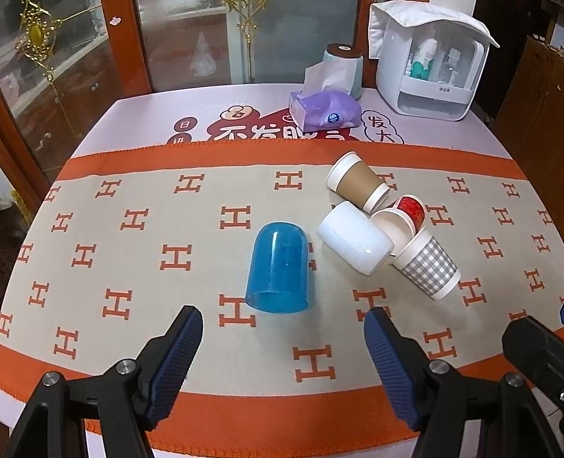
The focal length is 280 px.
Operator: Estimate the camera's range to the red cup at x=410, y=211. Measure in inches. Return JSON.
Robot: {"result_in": 14.8}
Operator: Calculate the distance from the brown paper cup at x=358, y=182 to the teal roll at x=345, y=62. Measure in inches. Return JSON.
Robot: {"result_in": 11.6}
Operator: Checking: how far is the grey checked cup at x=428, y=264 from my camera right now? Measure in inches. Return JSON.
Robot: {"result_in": 13.0}
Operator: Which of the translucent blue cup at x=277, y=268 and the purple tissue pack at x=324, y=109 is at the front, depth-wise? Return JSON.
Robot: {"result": "translucent blue cup"}
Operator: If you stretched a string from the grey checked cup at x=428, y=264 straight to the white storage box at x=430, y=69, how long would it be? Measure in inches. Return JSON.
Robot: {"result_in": 21.3}
